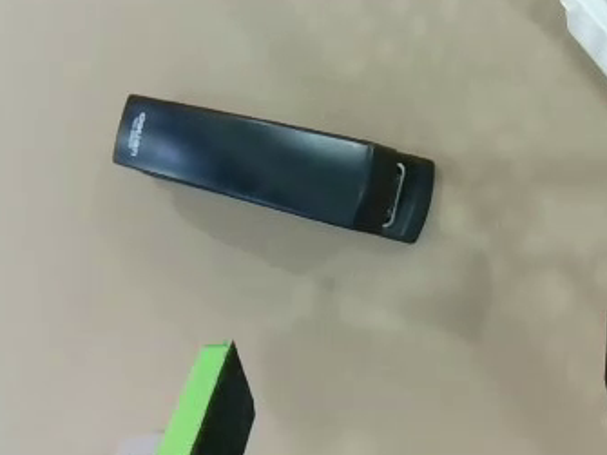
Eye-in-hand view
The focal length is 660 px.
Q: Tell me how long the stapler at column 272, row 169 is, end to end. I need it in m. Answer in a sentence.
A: The longest measurement of the stapler at column 272, row 169 is around 0.120 m.
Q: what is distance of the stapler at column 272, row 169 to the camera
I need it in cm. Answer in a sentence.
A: The stapler at column 272, row 169 has a depth from the camera of 20.8 cm.
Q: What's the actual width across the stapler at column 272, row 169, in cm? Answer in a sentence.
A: Measured across, the stapler at column 272, row 169 comes to 2.7 cm.
